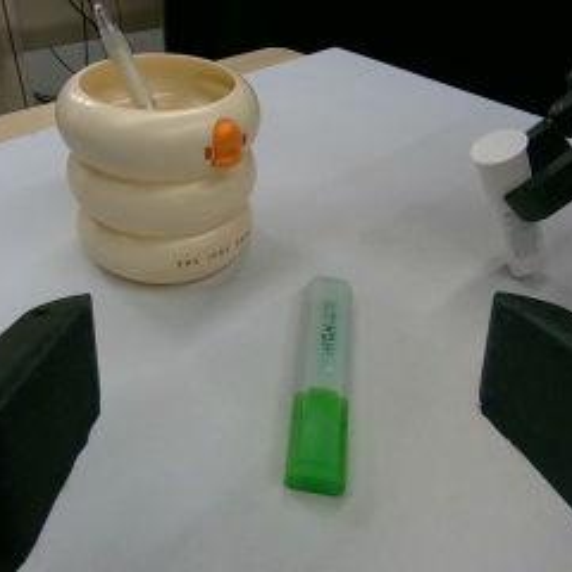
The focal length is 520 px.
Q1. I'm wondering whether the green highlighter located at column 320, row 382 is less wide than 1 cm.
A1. no

